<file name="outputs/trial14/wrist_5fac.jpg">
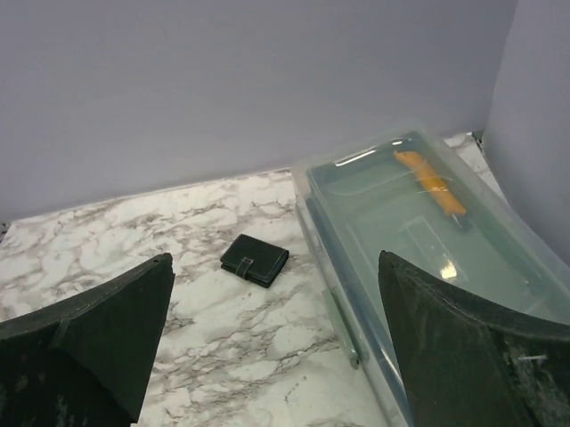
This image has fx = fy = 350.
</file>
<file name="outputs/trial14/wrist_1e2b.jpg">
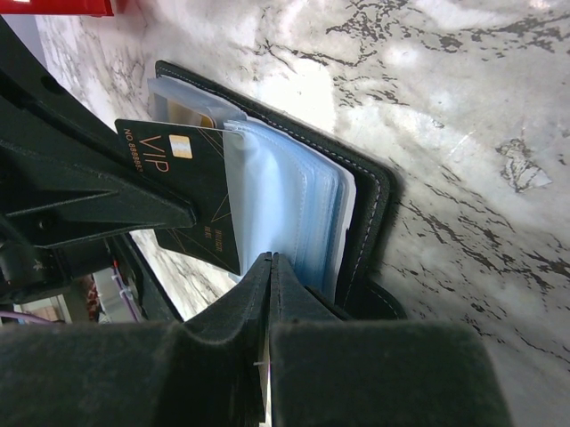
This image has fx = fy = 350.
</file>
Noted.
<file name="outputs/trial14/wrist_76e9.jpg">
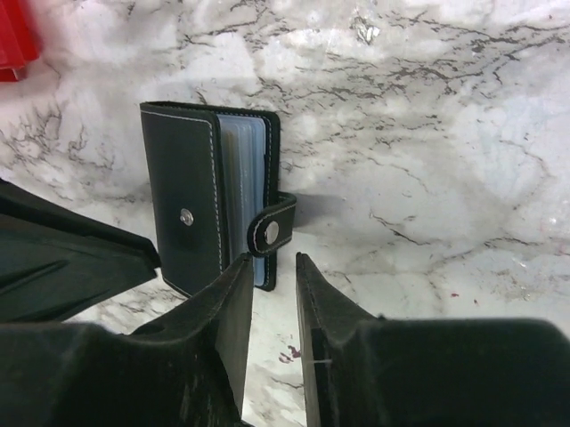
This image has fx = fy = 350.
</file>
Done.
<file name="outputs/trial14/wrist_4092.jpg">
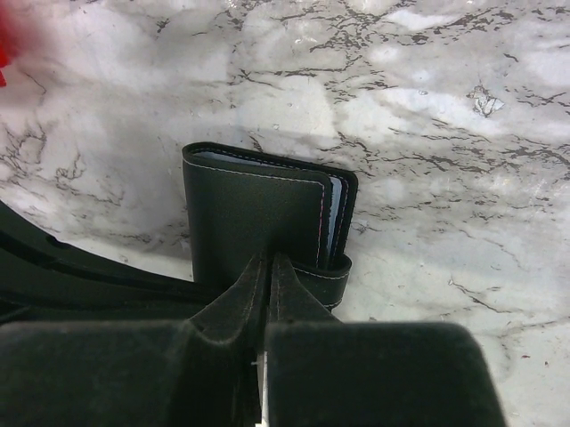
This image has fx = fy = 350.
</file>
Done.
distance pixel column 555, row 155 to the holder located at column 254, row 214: 11.4 centimetres
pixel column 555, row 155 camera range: 12.3 centimetres
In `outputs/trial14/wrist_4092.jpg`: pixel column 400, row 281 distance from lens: 16.7 centimetres
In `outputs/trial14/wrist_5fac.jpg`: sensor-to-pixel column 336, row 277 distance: 40.6 centimetres
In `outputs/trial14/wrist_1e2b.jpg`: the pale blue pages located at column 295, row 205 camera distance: 12.1 centimetres
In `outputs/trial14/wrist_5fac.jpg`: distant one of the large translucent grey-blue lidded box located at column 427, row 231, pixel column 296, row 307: pixel column 296, row 307
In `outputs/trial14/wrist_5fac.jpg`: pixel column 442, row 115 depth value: 69.1 centimetres
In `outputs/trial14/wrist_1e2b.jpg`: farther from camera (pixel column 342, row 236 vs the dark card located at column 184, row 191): the dark card located at column 184, row 191
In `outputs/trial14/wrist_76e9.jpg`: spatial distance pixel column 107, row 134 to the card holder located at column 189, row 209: 10.3 centimetres
